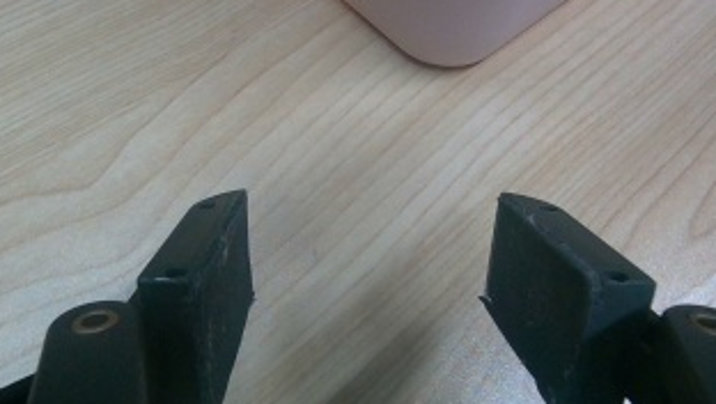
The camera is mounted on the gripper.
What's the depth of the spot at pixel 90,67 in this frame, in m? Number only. 0.153
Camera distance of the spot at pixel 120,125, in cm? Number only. 14.5
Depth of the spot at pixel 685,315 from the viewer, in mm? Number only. 72
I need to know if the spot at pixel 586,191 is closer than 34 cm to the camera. Yes.
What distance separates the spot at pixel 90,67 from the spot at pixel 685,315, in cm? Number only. 16.4
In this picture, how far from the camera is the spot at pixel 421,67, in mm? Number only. 164
